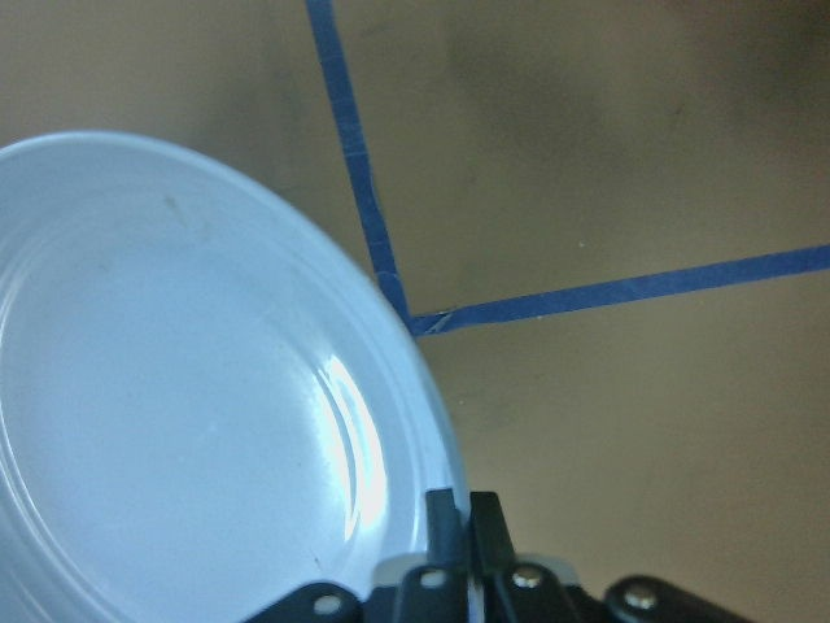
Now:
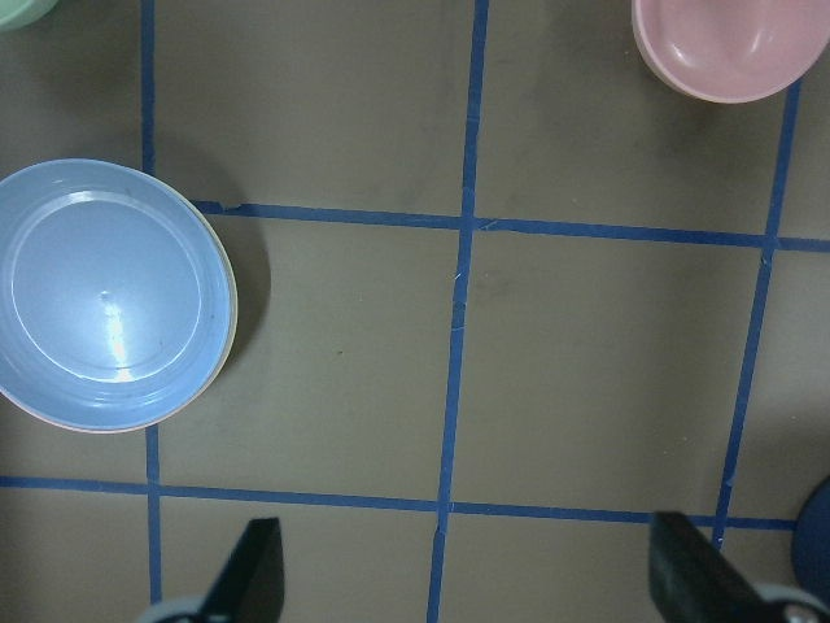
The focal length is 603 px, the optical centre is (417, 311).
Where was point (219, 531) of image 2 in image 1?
out of view
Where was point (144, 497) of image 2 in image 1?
out of view
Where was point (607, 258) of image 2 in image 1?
[670, 334]
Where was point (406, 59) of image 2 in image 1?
[208, 82]
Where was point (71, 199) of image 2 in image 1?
out of view
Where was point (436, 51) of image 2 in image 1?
[252, 51]
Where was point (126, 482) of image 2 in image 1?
out of view
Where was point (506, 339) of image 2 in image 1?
[521, 495]
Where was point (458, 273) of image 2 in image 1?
hidden
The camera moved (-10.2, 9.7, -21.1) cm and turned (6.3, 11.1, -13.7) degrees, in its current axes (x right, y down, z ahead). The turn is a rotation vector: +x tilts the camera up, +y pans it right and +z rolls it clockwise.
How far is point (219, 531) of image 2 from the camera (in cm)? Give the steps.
Match in image 1: out of view, so can't triangulate
Estimated depth ~ 52.0 cm
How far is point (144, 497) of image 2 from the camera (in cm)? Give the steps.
Match in image 1: out of view, so can't triangulate
Estimated depth ~ 51.5 cm
